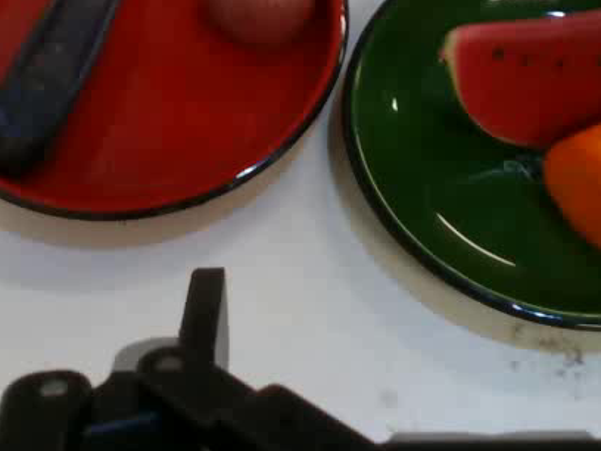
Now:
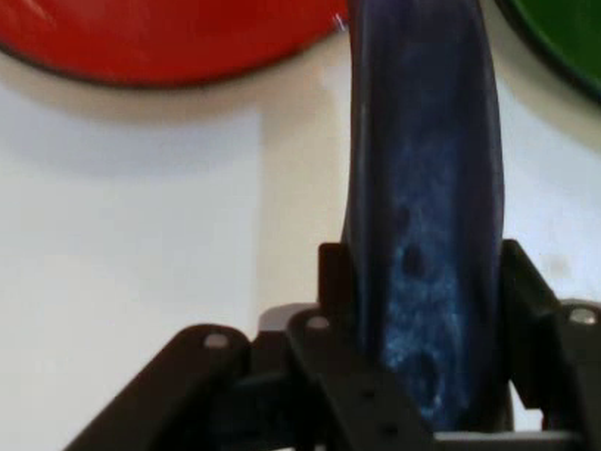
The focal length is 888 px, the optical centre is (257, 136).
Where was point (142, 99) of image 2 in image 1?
[72, 225]
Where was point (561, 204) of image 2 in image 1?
[396, 344]
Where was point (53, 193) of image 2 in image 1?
out of view
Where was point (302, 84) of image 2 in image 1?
[203, 226]
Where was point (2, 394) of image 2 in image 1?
out of view
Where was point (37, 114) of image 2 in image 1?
out of view
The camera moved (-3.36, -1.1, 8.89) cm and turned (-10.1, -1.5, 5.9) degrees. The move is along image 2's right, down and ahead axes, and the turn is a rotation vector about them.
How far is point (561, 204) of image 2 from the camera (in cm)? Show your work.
Same point in image 1: (396, 344)
Lens distortion: small
With the camera's turn undone = (396, 344) rotated by (10.1, 1.5, -5.9) degrees = (429, 169)
Parallax in x = 429 - 561 = -132 px
Pixels from centre = 429 - 257 = 172 px
Depth = (focal length * move right - pixels from centre * move ahead) / parallax = (888 * (-3.36) - 172 * 8.89) / (-132) = (-2983.68 - 1529.08) / (-132) = -4512.76 / (-132) = 34.2 cm
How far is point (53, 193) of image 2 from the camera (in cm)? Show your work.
Same point in image 1: out of view, so can't triangulate
Depth by eye ~ 37.2 cm
